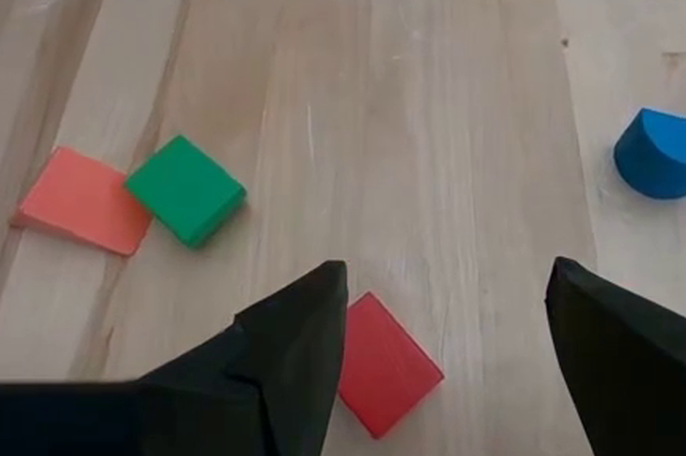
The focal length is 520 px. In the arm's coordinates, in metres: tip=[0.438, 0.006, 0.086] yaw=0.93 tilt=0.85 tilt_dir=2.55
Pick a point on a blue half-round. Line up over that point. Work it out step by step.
Blue half-round: pixel (674, 154)
Spot straight below the gripper: (450, 359)
Error right in the picture ≈ 0.084 m
Error up in the picture ≈ 0.066 m
Picture right, in the arm's axes = (cos(yaw), sin(yaw)) = (cos(0.93), sin(0.93)) = (0.598, 0.802)
Picture up, in the arm's axes = (-sin(yaw), cos(yaw)) = (-0.802, 0.598)
Move = error right × picture right + error up × picture up = 0.084 × (0.598, 0.802) + 0.066 × (-0.802, 0.598) = (-0.003, 0.107) m
Goal = tip + move = (0.438, 0.006) + (-0.003, 0.107) = (0.435, 0.113) m
Distance to move = √((-0.003)² + 0.107²) = 0.107 m
Lined up to begin with (within 0.02 m)? 0.107 ≥ 0.02, so no
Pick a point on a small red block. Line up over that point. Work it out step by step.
Small red block: pixel (385, 364)
Spot straight below the gripper: (450, 359)
Error right in the picture ≈ -0.022 m
Error up in the picture ≈ -0.005 m
Picture right, in the arm's axes = (cos(yaw), sin(yaw)) = (cos(0.93), sin(0.93)) = (0.598, 0.802)
Picture up, in the arm's axes = (-sin(yaw), cos(yaw)) = (-0.802, 0.598)
Move = error right × picture right + error up × picture up = -0.022 × (0.598, 0.802) + (-0.005) × (-0.802, 0.598) = (-0.009, -0.021) m
Goal = tip + move = (0.438, 0.006) + (-0.009, -0.021) = (0.429, -0.015) m
Distance to move = √((-0.009)² + (-0.021)²) = 0.023 m
Lined up to begin with (within 0.02 m)? 0.023 ≥ 0.02, so no
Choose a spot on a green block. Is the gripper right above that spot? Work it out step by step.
Green block: pixel (187, 189)
Spot straight below the gripper: (450, 359)
Error right in the picture ≈ -0.098 m
Error up in the picture ≈ 0.058 m
Picture right, in the arm's axes = (cos(yaw), sin(yaw)) = (cos(0.93), sin(0.93)) = (0.598, 0.802)
Picture up, in the arm's axes = (-sin(yaw), cos(yaw)) = (-0.802, 0.598)
Move = error right × picture right + error up × picture up = -0.098 × (0.598, 0.802) + 0.058 × (-0.802, 0.598) = (-0.105, -0.044) m
Goal = tip + move = (0.438, 0.006) + (-0.105, -0.044) = (0.333, -0.038) m
Distance to move = √((-0.105)² + (-0.044)²) = 0.114 m
Lined up (within 0.02 m)? 0.114 ≥ 0.02, so no
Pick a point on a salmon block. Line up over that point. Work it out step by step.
Salmon block: pixel (80, 200)
Spot straight below the gripper: (450, 359)
Error right in the picture ≈ -0.139 m
Error up in the picture ≈ 0.055 m
Picture right, in the arm's axes = (cos(yaw), sin(yaw)) = (cos(0.93), sin(0.93)) = (0.598, 0.802)
Picture up, in the arm's axes = (-sin(yaw), cos(yaw)) = (-0.802, 0.598)
Move = error right × picture right + error up × picture up = -0.139 × (0.598, 0.802) + 0.055 × (-0.802, 0.598) = (-0.127, -0.079) m
Goal = tip + move = (0.438, 0.006) + (-0.127, -0.079) = (0.311, -0.073) m
Distance to move = √((-0.127)² + (-0.079)²) = 0.150 m
Lined up to begin with (within 0.02 m)? 0.150 ≥ 0.02, so no
